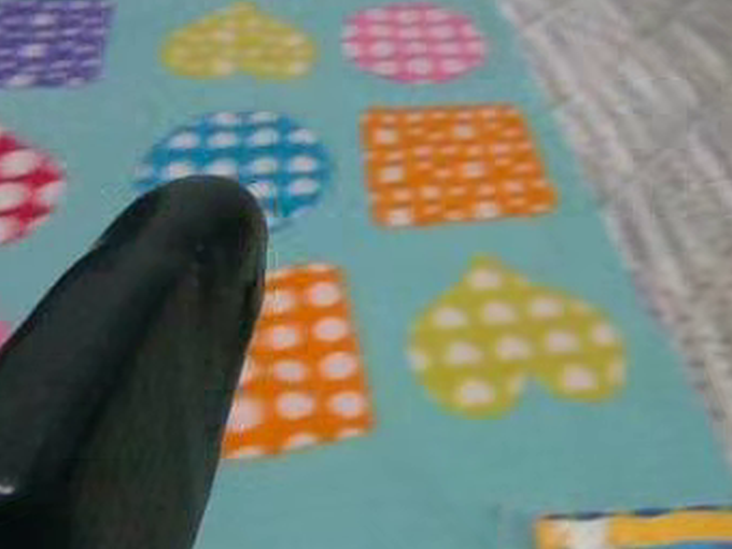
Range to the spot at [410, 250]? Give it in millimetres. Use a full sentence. The spot at [410, 250] sits 573 millimetres from the camera.
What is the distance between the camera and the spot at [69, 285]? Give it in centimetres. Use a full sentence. Relative to the camera, the spot at [69, 285] sits at a depth of 7.9 centimetres.
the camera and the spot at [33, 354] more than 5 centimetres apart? yes
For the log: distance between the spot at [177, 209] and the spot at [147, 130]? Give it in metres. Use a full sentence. The straight-line distance between the spot at [177, 209] and the spot at [147, 130] is 0.586 metres.
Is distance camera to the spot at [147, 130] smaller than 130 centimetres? yes
